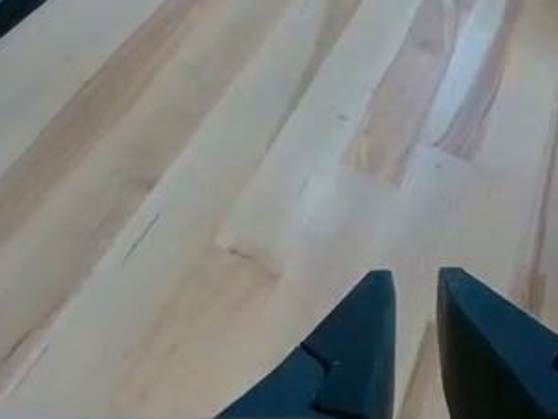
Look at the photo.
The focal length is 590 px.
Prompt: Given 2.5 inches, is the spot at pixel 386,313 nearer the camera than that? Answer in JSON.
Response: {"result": false}

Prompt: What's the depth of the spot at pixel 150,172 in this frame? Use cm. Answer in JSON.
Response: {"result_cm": 37.0}

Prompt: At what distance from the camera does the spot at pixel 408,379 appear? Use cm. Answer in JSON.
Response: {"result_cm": 31.7}

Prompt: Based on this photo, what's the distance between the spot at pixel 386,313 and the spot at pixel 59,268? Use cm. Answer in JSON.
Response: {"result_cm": 27.7}

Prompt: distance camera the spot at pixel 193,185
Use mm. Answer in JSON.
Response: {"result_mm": 369}

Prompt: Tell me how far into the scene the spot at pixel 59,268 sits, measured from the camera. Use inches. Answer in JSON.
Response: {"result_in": 13.0}

